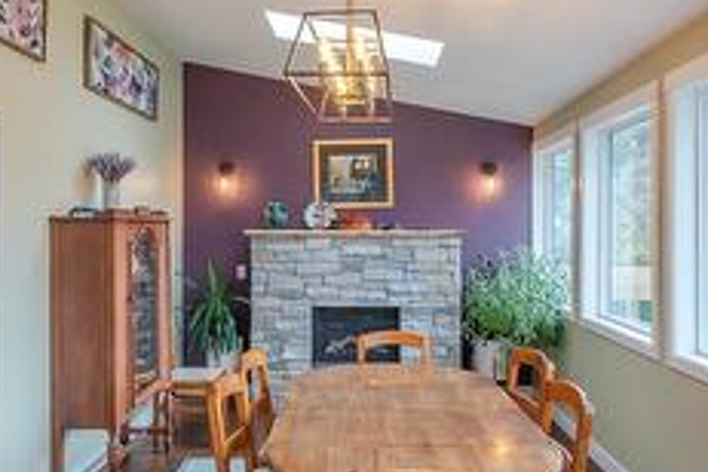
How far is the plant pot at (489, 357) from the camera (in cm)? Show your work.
Edge pixels: (493, 339), (493, 380)
True size ≈ 34.8 cm
Size in pixels = 380 − 339 = 41 px
Focal length ≈ 710 px
Depth = focal length × true size ÷ size in pixels = 710 × 34.8 ÷ 41 = 602.6 cm
